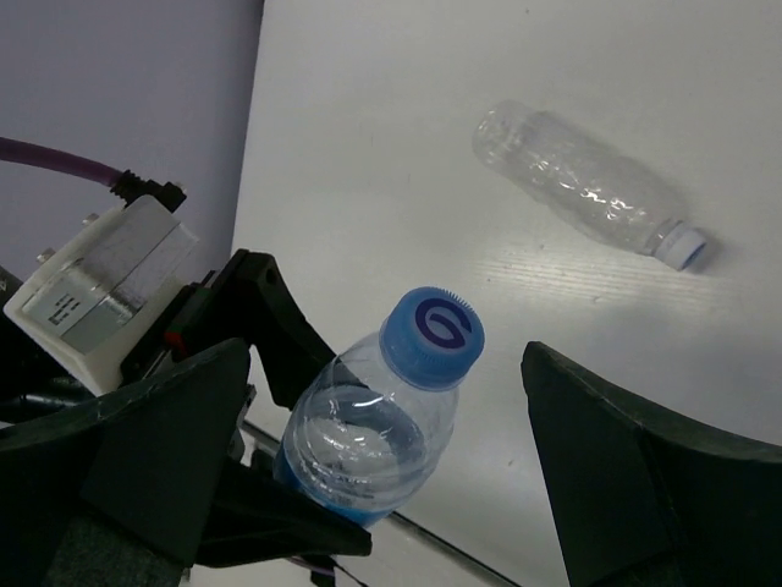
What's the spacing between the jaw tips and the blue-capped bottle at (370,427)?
The straight-line distance between the gripper tips and the blue-capped bottle at (370,427) is 4.8 centimeters.
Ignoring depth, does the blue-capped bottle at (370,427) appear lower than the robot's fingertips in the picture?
Yes.
